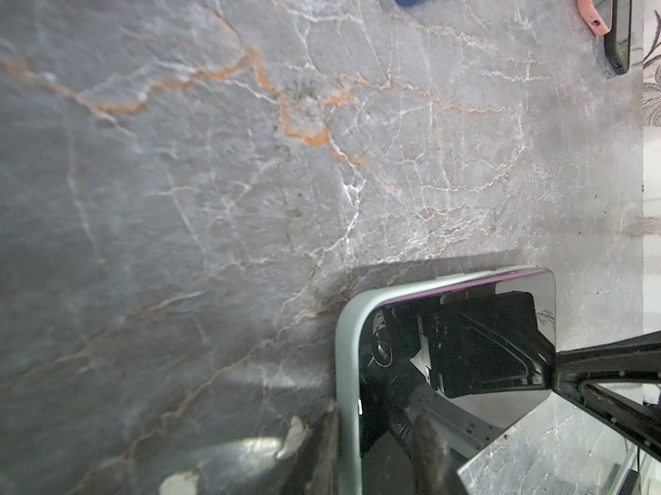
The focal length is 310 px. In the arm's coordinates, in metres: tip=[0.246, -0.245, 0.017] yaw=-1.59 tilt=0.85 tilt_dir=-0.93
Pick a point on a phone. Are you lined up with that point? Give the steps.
Phone: pixel (445, 345)
Spot straight below the gripper: (368, 428)
Gap right in the picture ≈ 0.039 m
Gap up in the picture ≈ 0.017 m
Picture right, in the arm's axes = (cos(yaw), sin(yaw)) = (cos(-1.59), sin(-1.59)) = (-0.019, -1.000)
Picture up, in the arm's axes = (-sin(yaw), cos(yaw)) = (1.000, -0.019)
Move = gap right × picture right + gap up × picture up = 0.039 × (-0.019, -1.000) + 0.017 × (1.000, -0.019) = (0.016, -0.039) m
Goal = tip + move = (0.246, -0.245) + (0.016, -0.039) = (0.262, -0.284) m
Length of the move = √(0.016² + (-0.039)²) = 0.042 m
Lined up (within 0.02 m)? 0.042 ≥ 0.02, so no
